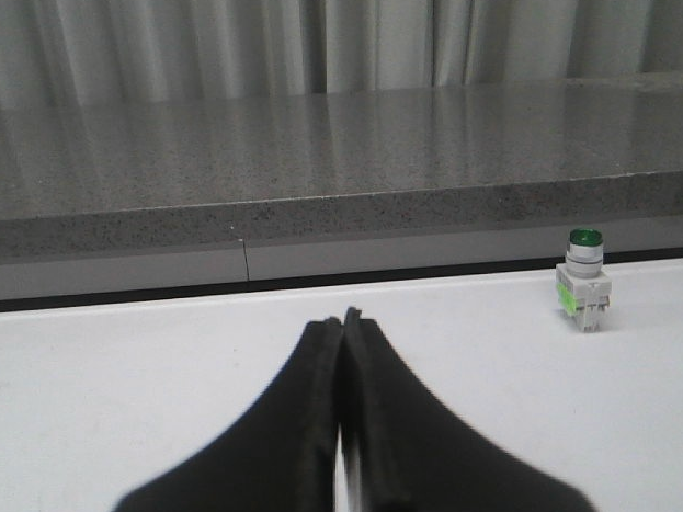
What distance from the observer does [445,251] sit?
0.549 m

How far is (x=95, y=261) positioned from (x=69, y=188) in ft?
0.341

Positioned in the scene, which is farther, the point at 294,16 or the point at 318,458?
the point at 294,16

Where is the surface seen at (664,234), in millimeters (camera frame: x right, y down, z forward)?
(327, -23, 550)

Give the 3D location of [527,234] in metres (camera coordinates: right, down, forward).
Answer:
(0.188, -0.022, 0.544)

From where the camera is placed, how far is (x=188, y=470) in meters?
0.066

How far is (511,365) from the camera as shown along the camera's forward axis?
1.376 ft

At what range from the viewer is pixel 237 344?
0.464 m

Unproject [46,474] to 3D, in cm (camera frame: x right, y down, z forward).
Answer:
(-18.7, 13.8, 34.9)

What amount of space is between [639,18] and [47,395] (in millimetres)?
1244

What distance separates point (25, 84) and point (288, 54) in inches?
21.03

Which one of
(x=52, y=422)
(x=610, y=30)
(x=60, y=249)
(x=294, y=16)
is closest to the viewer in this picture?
(x=52, y=422)

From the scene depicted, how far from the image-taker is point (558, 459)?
33.6 centimetres

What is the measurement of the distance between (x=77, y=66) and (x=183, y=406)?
903 millimetres

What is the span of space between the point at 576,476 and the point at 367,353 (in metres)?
0.281

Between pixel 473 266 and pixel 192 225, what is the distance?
286mm

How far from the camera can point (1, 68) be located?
1.056 meters

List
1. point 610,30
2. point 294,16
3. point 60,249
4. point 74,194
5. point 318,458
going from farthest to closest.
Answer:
point 610,30 > point 294,16 > point 74,194 > point 60,249 > point 318,458

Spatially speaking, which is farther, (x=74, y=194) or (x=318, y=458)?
(x=74, y=194)

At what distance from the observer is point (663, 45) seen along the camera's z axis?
1164 mm

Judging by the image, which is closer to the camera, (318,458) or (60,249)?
(318,458)

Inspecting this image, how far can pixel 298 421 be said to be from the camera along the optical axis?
7.9 cm

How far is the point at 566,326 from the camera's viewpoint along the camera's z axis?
46.2cm
